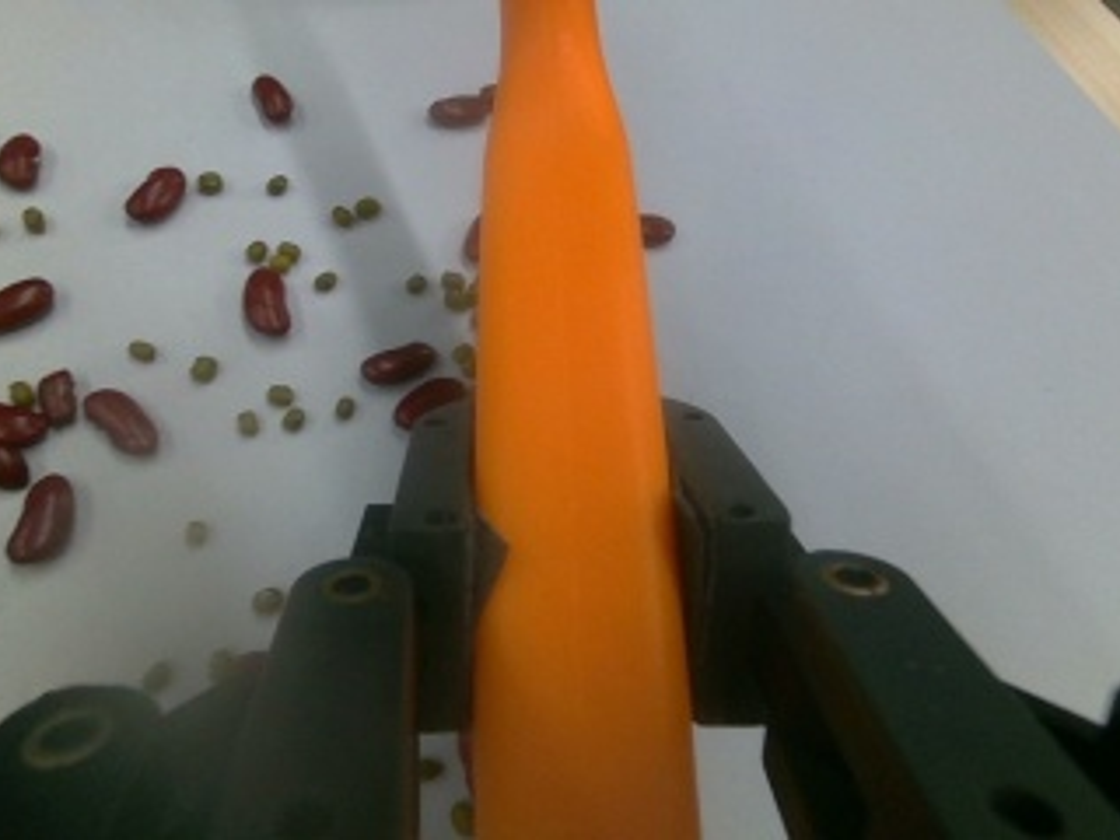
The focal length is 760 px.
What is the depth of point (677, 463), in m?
0.088
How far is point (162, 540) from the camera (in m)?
0.136
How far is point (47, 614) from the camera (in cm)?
12.7
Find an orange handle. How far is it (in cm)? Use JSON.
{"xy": [582, 750], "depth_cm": 7.0}
